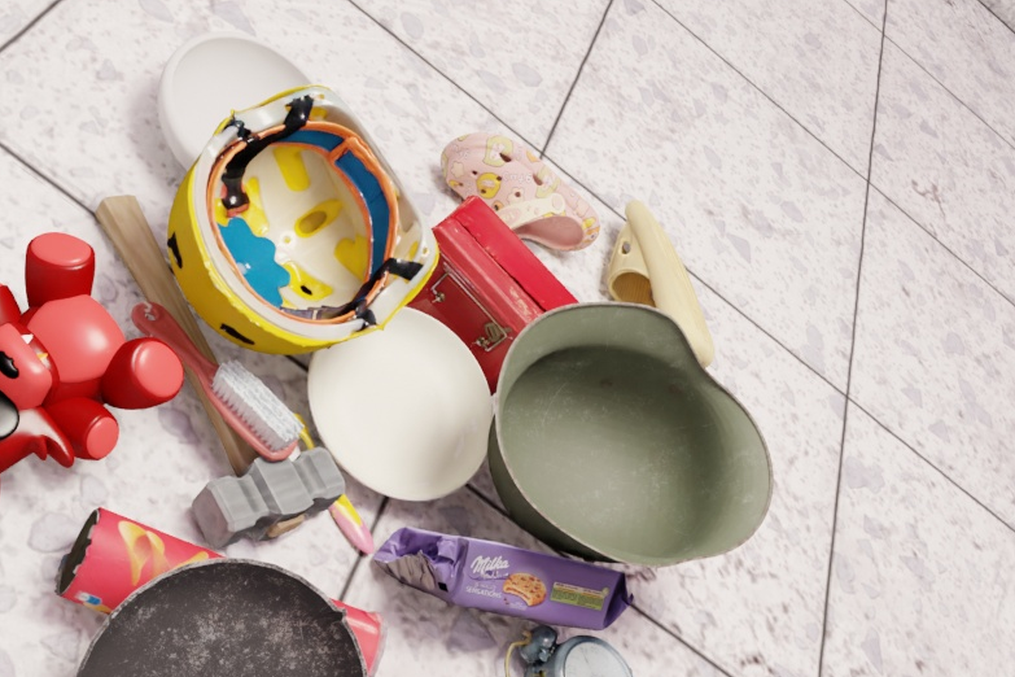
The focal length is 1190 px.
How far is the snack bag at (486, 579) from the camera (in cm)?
99.4
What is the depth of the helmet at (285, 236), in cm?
98.0
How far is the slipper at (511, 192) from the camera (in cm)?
127.2
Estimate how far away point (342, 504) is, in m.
0.99
